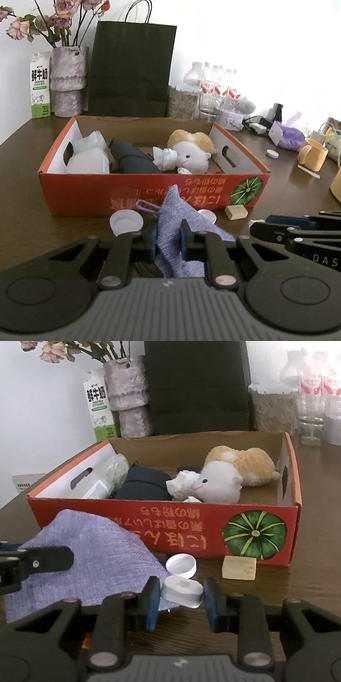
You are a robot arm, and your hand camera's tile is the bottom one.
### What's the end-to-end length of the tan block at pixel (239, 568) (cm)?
3.3

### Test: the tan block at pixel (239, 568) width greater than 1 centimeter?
yes

